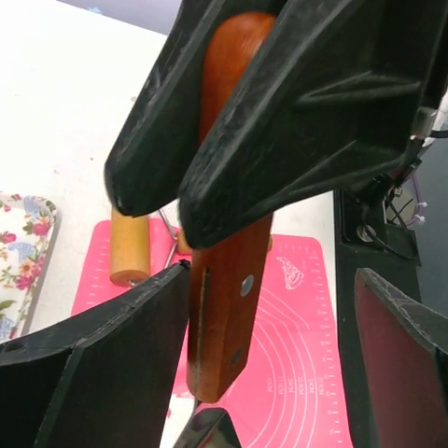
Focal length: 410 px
Does moving the wooden handle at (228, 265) a short way to the left in the image take it farther from the wooden rolling pin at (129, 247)?

no

If a robot sorting these two by position mixed up its rule and ordered them right-to-left instead of left-to-right, which comes first, the wooden rolling pin or the wooden handle?

the wooden handle

With two side-by-side cameras at this spot, which would have the smaller pixel offset between views: the wooden handle or the wooden rolling pin?

the wooden rolling pin

If two balls were rolled at equal speed straight from the camera, one to the wooden handle and one to the wooden rolling pin, which object would be hit later, the wooden handle or the wooden rolling pin?

the wooden rolling pin

